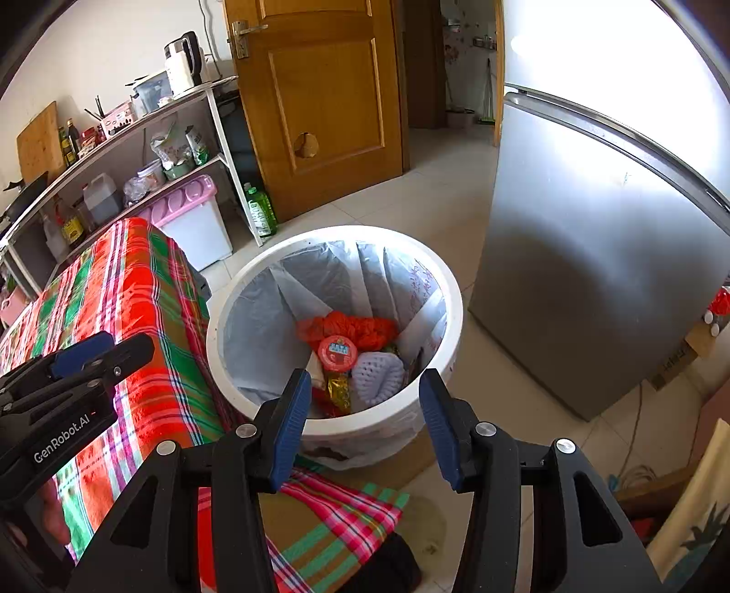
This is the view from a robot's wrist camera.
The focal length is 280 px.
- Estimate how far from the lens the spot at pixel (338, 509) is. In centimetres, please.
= 16.3
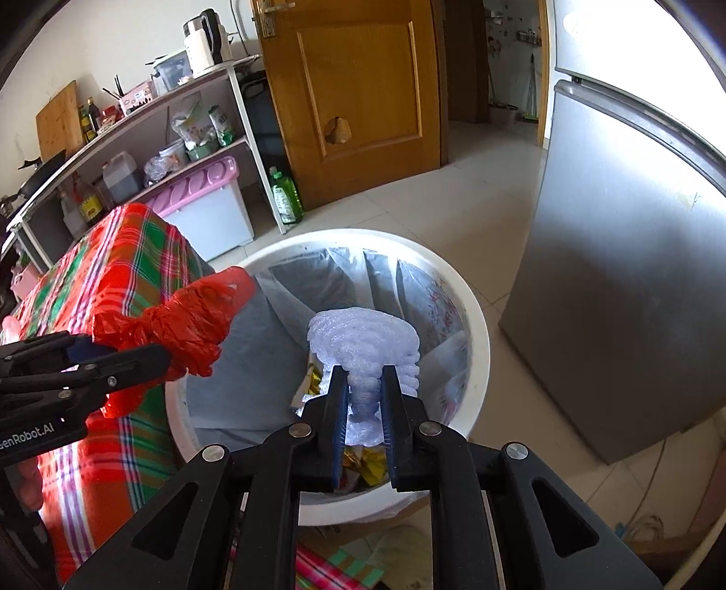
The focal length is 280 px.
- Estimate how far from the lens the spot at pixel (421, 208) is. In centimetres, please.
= 114.6
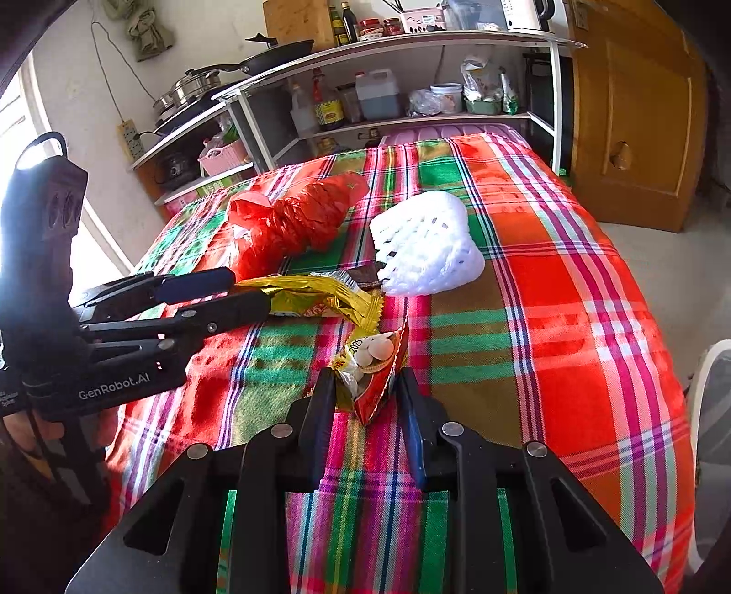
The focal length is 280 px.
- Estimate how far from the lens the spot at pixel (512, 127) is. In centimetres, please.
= 85.5
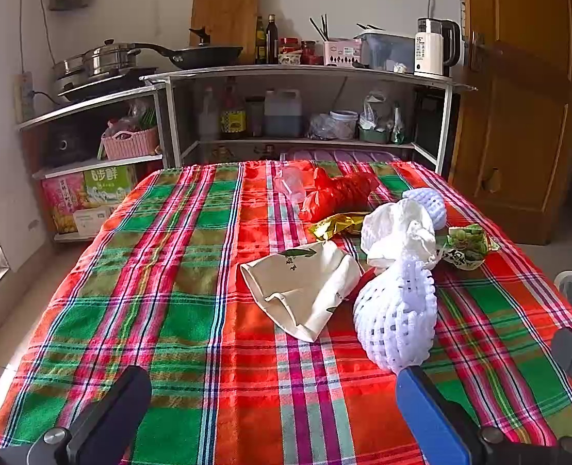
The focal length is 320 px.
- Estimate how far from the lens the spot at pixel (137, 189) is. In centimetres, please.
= 53.2
